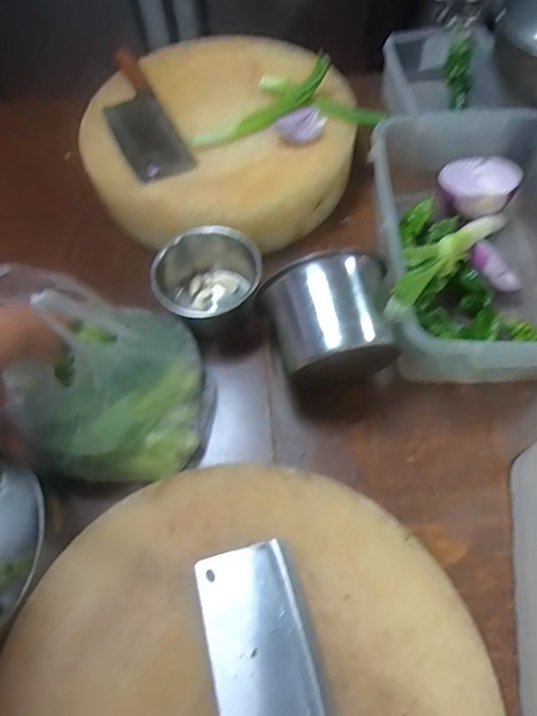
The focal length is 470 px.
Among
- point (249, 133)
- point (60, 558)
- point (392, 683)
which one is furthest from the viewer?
point (249, 133)

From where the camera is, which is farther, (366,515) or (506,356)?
(506,356)

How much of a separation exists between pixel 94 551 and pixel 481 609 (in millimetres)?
381

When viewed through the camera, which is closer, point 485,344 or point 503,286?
point 485,344

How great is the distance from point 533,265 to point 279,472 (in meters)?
0.456

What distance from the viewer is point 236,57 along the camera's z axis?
71.1 cm

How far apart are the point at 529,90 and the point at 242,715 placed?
0.791m

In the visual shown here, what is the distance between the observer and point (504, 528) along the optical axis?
1.641 ft

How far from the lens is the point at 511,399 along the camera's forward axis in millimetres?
561

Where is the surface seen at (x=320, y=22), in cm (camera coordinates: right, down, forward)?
(15.5, -99.6, 138.4)

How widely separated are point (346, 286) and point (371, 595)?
11.40 inches

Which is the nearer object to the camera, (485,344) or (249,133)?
(485,344)

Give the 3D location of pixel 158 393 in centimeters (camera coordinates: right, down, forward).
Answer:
(-12.1, 3.9, 51.4)

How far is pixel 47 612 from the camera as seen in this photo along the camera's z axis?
401 mm

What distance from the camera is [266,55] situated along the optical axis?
0.725 m

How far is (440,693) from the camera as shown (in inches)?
14.54

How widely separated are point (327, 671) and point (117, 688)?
17.2 cm

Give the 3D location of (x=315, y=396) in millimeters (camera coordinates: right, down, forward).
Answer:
(57, 47, 568)

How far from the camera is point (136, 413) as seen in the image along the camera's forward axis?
509 millimetres

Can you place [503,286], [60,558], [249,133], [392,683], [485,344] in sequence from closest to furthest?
[392,683], [60,558], [485,344], [503,286], [249,133]

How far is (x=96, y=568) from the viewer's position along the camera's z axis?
41.7 centimetres

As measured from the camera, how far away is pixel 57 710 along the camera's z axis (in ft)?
1.223

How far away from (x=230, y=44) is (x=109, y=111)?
0.700 ft
